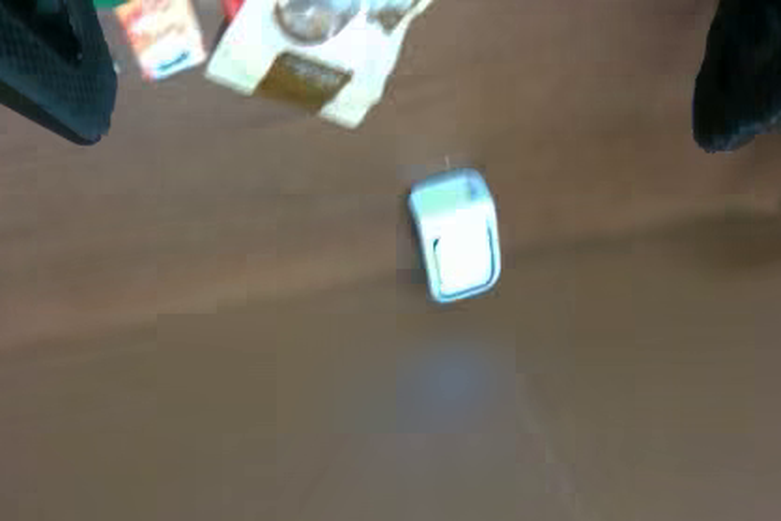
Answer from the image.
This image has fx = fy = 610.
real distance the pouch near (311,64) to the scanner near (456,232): 250 millimeters
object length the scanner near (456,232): 152 millimeters
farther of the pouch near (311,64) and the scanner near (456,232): the scanner
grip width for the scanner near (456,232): 95 millimeters
